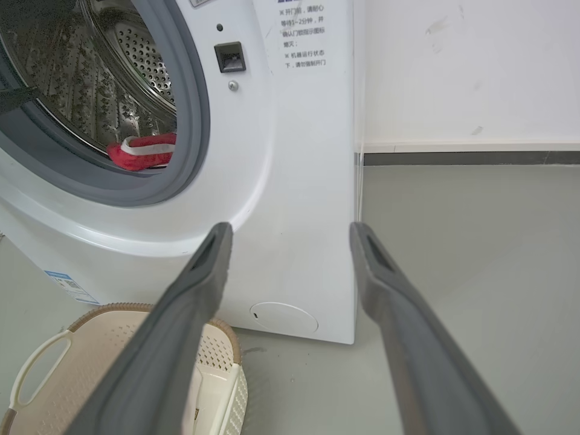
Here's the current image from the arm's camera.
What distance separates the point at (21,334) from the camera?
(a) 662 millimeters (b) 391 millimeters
a
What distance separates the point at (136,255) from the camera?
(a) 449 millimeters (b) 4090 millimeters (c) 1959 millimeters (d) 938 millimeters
a
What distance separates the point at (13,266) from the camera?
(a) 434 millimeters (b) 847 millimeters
b
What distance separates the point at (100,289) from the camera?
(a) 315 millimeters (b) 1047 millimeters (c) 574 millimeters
c
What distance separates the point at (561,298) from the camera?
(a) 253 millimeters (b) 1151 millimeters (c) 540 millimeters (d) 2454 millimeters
c
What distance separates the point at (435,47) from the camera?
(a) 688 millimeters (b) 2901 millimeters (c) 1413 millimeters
a
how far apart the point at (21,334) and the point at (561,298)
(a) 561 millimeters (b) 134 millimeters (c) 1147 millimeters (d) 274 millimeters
c
